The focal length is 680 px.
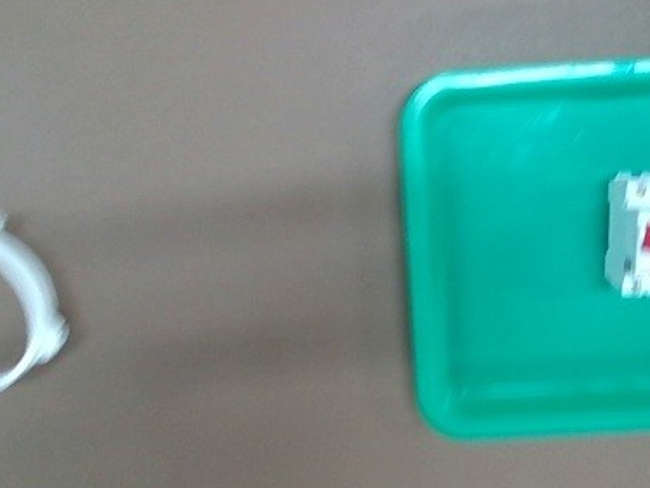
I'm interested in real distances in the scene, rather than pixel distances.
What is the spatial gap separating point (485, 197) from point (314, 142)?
12.9 centimetres

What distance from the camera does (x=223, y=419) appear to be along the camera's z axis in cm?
53.6

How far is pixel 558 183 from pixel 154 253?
11.85 inches

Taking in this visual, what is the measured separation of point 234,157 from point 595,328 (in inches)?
11.62

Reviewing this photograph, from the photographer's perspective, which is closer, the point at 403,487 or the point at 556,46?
the point at 556,46

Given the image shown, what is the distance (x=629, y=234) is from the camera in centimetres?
42.1

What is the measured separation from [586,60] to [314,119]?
194 mm

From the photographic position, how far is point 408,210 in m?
0.462

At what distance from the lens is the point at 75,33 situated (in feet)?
1.612

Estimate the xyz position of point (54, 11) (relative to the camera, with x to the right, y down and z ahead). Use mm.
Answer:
(-186, -161, 490)

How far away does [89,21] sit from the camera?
1.603ft

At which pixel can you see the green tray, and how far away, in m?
(490, 372), 0.503 m

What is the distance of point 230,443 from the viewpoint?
1.770 ft

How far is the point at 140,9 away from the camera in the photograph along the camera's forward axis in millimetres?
483

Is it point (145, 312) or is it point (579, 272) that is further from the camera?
point (145, 312)

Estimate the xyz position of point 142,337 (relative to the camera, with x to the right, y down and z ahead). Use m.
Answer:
(-0.139, 0.072, 0.530)

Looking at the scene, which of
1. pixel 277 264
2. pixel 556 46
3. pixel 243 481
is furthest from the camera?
pixel 243 481

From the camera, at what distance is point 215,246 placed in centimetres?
51.0
